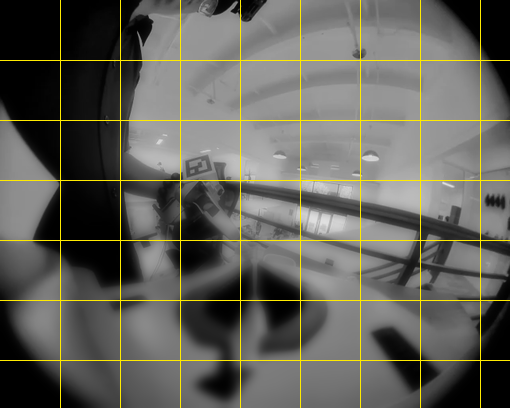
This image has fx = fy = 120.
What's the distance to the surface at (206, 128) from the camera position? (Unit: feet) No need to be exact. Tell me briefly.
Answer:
Approximately 12 ft.
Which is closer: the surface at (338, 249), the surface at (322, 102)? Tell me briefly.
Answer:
Going with the surface at (338, 249).
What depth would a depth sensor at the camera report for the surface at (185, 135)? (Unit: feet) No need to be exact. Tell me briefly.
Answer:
11 ft, roughly.
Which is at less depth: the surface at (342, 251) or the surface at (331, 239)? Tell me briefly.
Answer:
Looks like the surface at (331, 239).
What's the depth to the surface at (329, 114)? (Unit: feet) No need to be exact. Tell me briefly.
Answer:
It's 10 ft away.
